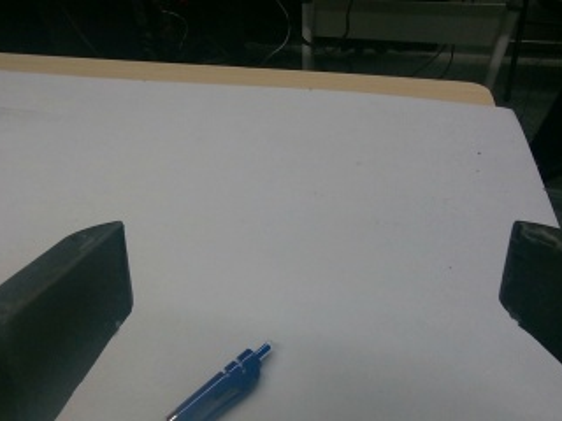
What's the camera's distance to the pen located at (225, 388) (centimetres)? Digits only.
18.0

Find the depth of pixel (343, 297). In centimetres, please. Digits only.
22.4

camera to pixel (243, 264) distance pls
In centimetres, please. Digits only.
24.5

Depth-wise, which is further back, pixel (158, 132) or pixel (494, 64)?
pixel (494, 64)

